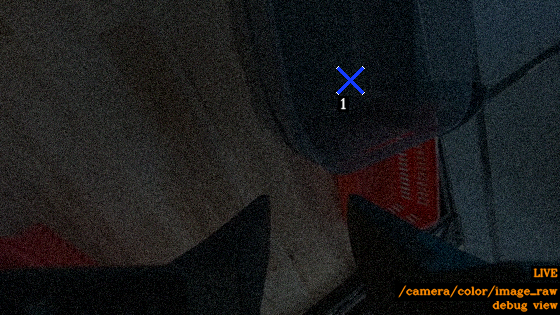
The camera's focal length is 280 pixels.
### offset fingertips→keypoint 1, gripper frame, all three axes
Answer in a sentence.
Measured from the fingertips in the gripper frame, keypoint 1 lies 6 cm to the right, 3 cm up and 22 cm forward.

